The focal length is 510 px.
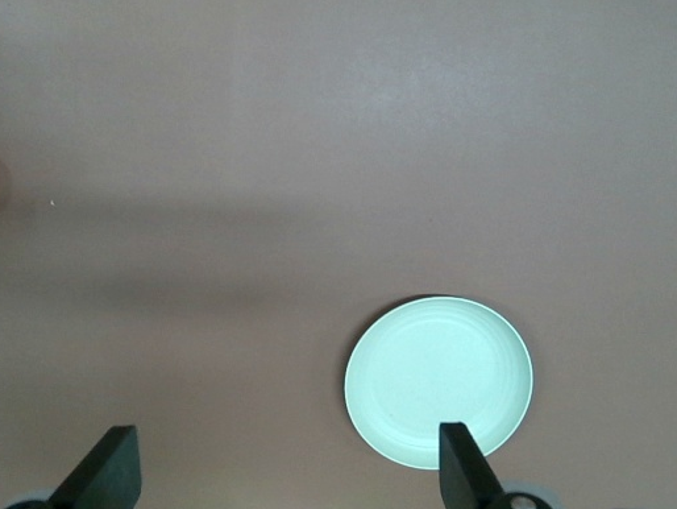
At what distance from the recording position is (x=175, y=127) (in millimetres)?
564

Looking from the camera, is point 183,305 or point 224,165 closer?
point 224,165

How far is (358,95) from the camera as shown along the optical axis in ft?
1.836

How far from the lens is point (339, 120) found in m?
0.566

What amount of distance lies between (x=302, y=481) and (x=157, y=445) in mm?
195

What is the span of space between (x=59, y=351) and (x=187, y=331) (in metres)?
0.165

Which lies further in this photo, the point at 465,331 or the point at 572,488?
the point at 572,488

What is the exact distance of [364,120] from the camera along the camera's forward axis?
0.566 m

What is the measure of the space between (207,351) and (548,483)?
1.554 feet

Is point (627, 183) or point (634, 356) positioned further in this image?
point (634, 356)

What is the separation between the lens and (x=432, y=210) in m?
0.590

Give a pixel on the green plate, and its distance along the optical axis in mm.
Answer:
[436, 383], 632 mm

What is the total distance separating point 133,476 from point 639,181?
2.014 ft

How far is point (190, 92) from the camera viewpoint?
1.823ft

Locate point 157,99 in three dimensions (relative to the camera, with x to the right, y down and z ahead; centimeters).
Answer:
(-20.2, -17.2, 55.7)

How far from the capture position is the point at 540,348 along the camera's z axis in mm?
630

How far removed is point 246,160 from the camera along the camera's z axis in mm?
574

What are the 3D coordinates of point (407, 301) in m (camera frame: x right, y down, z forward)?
(0.082, 0.056, 0.615)
